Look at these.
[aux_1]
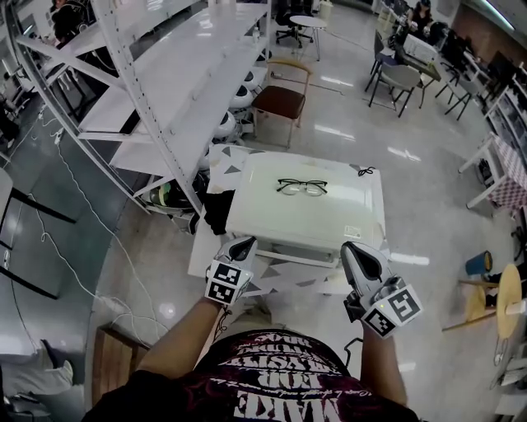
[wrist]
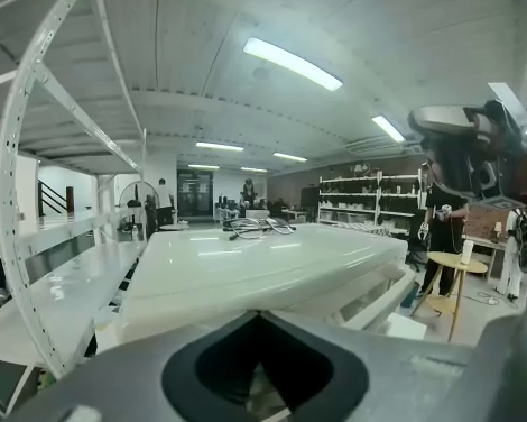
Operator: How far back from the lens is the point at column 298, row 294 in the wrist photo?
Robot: 0.120 m from the camera.
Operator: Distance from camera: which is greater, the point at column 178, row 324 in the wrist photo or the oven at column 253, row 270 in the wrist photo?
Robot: The oven at column 253, row 270 in the wrist photo is the more distant one.
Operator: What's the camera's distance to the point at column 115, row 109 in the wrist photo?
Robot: Around 0.955 m.
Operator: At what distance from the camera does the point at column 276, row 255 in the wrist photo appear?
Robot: Roughly 0.170 m.
